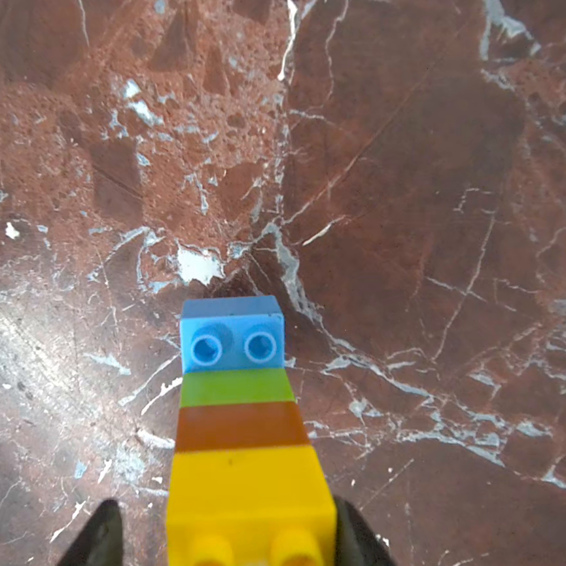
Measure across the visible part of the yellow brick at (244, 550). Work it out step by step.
Real size ~ 3.1 cm
Edge pixels: (168, 550), (333, 550)
Size in the image = 333 - 168 = 165 px
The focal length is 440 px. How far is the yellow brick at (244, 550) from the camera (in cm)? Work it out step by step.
Distance from the camera = focal length * real size / size in the image = 440 * 3.1 / 165 = 8.3 cm
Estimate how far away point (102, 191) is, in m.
0.18
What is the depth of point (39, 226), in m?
0.18
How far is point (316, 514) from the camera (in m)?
0.08
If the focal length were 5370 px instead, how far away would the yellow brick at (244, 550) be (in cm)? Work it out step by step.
Distance from the camera = focal length * real size / size in the image = 5370 * 3.1 / 165 = 100.9 cm
